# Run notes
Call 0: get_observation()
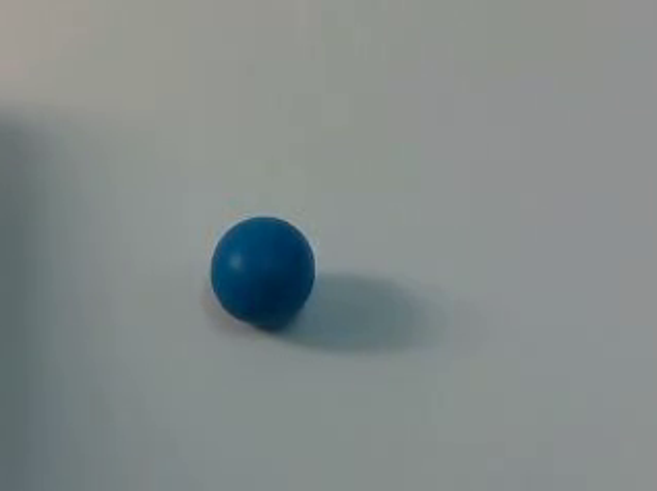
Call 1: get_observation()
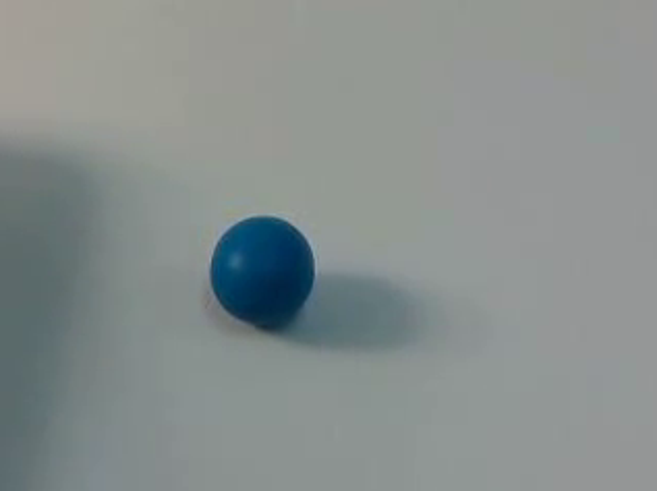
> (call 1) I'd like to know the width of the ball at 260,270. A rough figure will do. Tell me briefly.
Maybe 4 cm.
